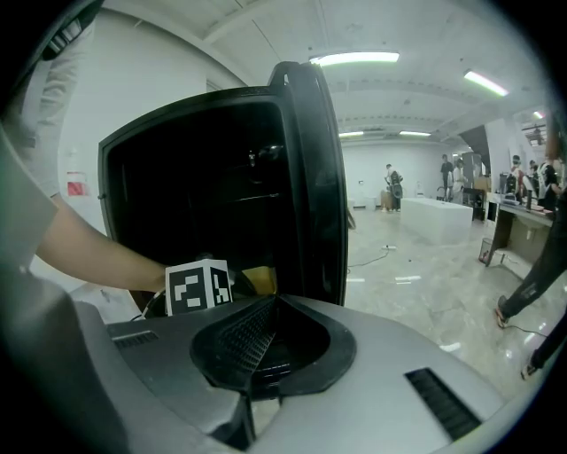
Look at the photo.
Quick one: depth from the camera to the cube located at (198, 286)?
I'd say 0.11 m.

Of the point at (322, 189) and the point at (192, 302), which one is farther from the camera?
Farther: the point at (322, 189)

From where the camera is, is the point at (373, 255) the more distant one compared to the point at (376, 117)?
No.

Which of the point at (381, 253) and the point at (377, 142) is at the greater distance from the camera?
The point at (377, 142) is the more distant one.

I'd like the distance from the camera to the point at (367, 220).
I'd say 3.03 m.

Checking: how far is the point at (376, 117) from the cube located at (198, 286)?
About 4.62 m apart.

